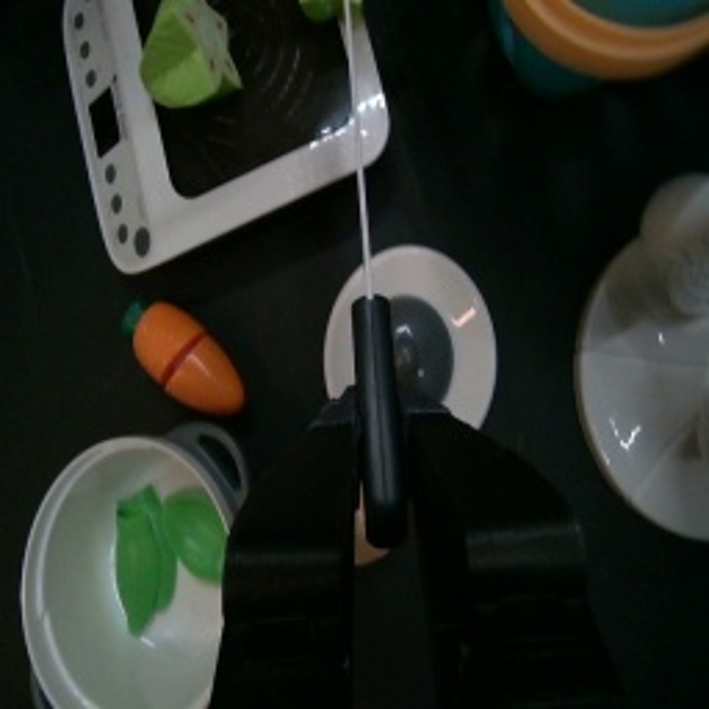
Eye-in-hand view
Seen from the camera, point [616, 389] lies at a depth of 9.0 inches.
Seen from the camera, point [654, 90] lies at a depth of 9.5 inches.
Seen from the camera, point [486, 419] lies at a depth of 9.4 inches.
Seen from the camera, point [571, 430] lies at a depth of 9.3 inches.
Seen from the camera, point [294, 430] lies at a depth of 9.9 inches.
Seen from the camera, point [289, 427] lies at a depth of 9.9 inches.
